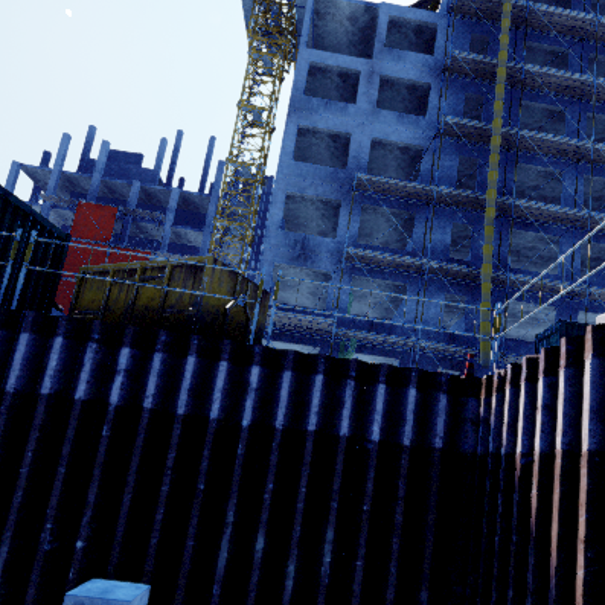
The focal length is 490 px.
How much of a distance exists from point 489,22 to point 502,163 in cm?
892

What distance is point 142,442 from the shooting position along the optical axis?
735 centimetres

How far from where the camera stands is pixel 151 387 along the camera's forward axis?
7.60 metres

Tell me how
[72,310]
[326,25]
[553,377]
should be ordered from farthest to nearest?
1. [326,25]
2. [72,310]
3. [553,377]

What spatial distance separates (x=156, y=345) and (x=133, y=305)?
2.34 meters

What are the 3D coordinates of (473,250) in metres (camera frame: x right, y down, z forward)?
(9.07, -2.63, 25.42)

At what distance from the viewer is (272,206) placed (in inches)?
1044

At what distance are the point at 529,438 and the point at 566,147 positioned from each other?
25403 mm

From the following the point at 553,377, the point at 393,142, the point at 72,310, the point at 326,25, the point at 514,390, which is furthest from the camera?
the point at 326,25

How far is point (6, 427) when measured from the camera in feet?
24.6

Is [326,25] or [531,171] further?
[326,25]

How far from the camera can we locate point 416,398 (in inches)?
295

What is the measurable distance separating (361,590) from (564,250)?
24.0 metres

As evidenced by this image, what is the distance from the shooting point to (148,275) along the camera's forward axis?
10004 millimetres

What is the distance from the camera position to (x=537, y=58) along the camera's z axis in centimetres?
3099

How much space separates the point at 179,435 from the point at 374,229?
2404cm

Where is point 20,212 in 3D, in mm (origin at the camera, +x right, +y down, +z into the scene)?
(-5545, -1685, 10751)

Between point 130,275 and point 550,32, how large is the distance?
99.5 feet

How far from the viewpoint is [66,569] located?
6890 millimetres

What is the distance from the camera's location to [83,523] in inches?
276

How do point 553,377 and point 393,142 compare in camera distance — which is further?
point 393,142

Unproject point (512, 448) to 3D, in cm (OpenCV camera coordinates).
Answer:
(279, 194, 600)

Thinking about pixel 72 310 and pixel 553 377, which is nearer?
pixel 553 377
